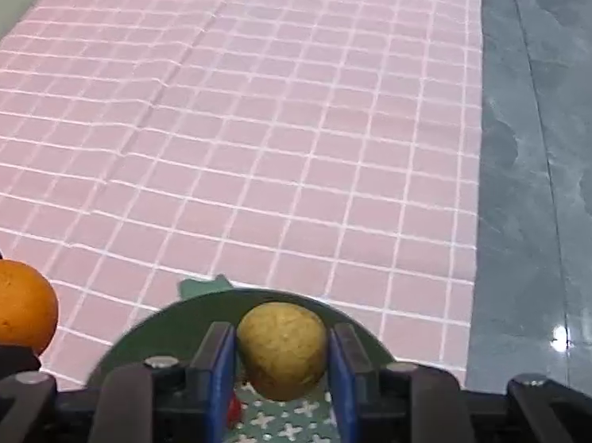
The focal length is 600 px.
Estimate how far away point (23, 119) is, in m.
0.627
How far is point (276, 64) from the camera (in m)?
0.674
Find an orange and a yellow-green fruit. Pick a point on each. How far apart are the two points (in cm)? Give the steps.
Orange: pixel (2, 302), depth ≈ 19.9 cm
Yellow-green fruit: pixel (280, 338), depth ≈ 12.9 cm
Gap in the image plane ≈ 10.3 cm
Depth gap = 19.9 - 12.9 = 7.0 cm
Total distance = √(gap in the image plane² + depth gap²) = √(10.3² + 7.0²) = 12.5 cm
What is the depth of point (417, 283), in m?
0.466
